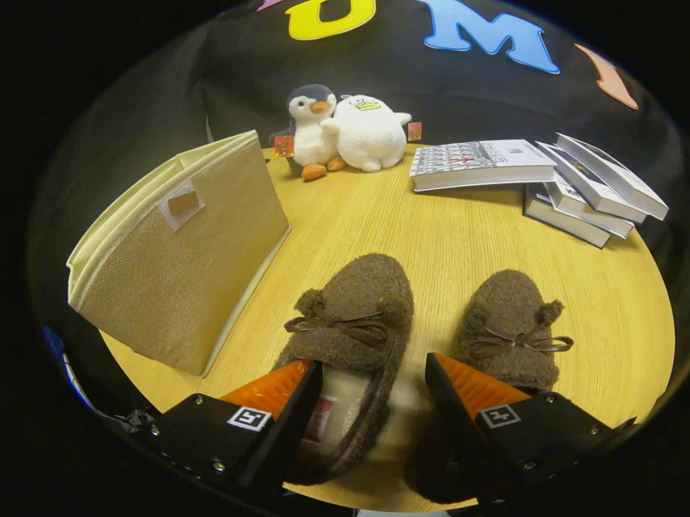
Operator: How far does the box near x=185, y=251 lie from the point of view of this shot? Tell me briefly.
Robot: I'd say 18.1 cm.
Operator: Which is closer: pixel x=221, y=159, pixel x=371, y=250? Tell me briefly.
Robot: Pixel x=221, y=159 is closer.
Operator: Depth-wise, how much farther is pixel x=351, y=207 than pixel x=236, y=400? Tell me briefly.
Robot: Estimated 28.3 cm.
Operator: Could you estimate how far pixel x=444, y=368 is from the camera? Tell me briefly.
Robot: It's 11.2 cm away.
Operator: For this image, determine the depth of pixel x=326, y=145. Tell me briefly.
Robot: Roughly 41.3 cm.
Operator: Guess how far pixel x=219, y=234 is from the lens. Tell me briefly.
Robot: 22.1 cm or so.
Operator: Can you estimate how far the box near x=185, y=251 is from pixel x=444, y=368? Tell me briefly.
Robot: 22.8 cm or so.
